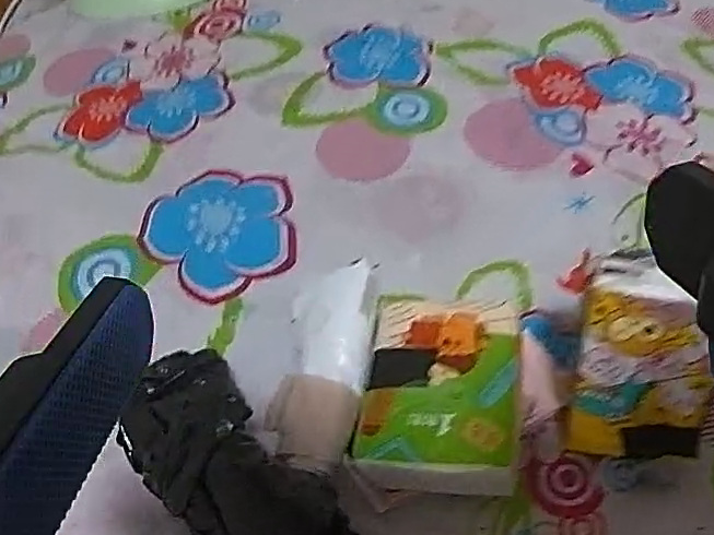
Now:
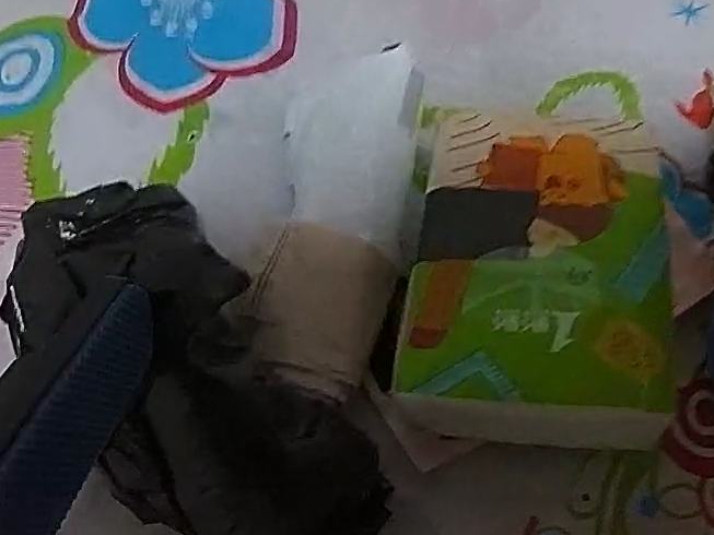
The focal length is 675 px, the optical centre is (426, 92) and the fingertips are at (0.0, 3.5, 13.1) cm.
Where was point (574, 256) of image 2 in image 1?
[455, 383]
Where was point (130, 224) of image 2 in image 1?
[188, 379]
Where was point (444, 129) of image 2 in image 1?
[384, 313]
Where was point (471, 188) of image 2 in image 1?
[399, 348]
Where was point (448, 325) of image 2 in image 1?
[382, 422]
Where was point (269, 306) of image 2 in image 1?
[285, 422]
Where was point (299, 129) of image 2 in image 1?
[300, 316]
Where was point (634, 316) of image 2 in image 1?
[486, 415]
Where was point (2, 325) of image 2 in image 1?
[121, 454]
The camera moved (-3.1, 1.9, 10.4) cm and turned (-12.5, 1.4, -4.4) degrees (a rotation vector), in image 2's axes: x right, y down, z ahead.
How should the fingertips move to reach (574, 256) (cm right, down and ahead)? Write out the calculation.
In image 1: (455, 383)
Lens distortion: large, but it mostly cancels out here
With the camera's turn undone = (455, 383) rotated by (12.5, -1.4, 4.4) degrees = (422, 222)
Shift in x = 422 − 574 = -152 px
Pixels from centre = 422 − 426 = -4 px
Depth = (focal length × move right − pixels from centre × move ahead) ÷ shift = (675 × (-3.1) − (-4) × 10.4) ÷ (-152) = (-2092.5 − (-41.6)) ÷ (-152) = -2050.9 ÷ (-152) = 13.5 cm
Right of the camera ≈ 3.1 cm
Down from the camera ≈ 3.4 cm
Offset = (right, down, depth) − fingertips = (3.1, 3.4, 13.5) − (0.0, 3.5, 13.1) = (3.1, -0.1, 0.4) cm
Between the fingers? maybe
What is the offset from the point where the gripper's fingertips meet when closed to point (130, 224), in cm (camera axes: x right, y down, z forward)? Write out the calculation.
In image 1: (188, 379)
Lens distortion: too large to triangulate
Depth ≈ 13.5 cm
Right of the camera ≈ -6.4 cm
Down from the camera ≈ 2.9 cm
Offset = (right, down, depth) − fingertips = (-6.4, 2.9, 13.5) − (0.0, 3.5, 13.1) = (-6.4, -0.6, 0.4) cm
Between the fingers? no
